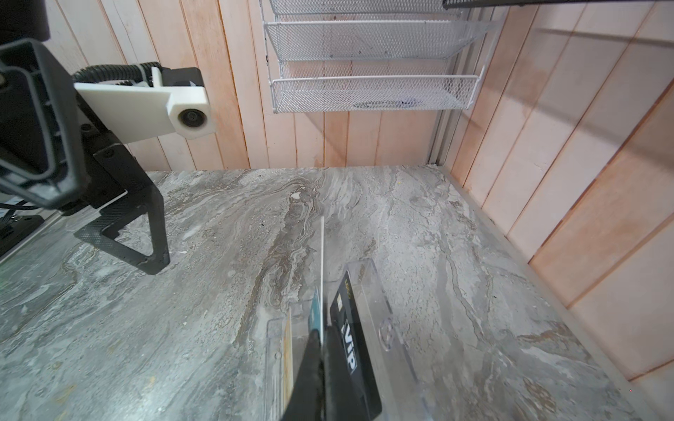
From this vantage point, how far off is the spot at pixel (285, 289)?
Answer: 289 millimetres
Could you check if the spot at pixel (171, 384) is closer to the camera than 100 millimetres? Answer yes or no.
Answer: No
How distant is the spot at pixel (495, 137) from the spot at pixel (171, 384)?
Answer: 544 millimetres
